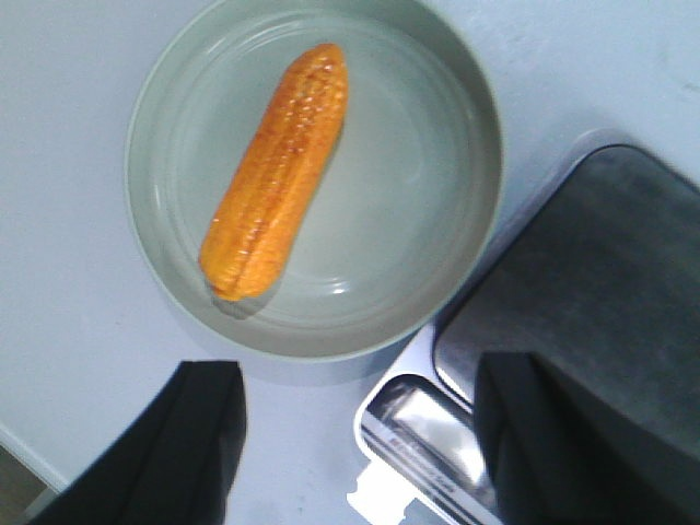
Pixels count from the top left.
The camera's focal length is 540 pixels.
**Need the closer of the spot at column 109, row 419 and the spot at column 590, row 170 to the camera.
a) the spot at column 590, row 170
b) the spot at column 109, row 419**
a)

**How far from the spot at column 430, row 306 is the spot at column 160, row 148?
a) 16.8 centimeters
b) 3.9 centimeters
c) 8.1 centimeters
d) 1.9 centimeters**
a)

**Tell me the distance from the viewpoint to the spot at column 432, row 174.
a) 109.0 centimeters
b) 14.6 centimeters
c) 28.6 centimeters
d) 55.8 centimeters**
c)

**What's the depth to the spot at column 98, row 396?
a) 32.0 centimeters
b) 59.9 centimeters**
a)

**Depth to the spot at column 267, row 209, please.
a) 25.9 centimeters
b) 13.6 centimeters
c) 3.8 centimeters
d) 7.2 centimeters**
a)

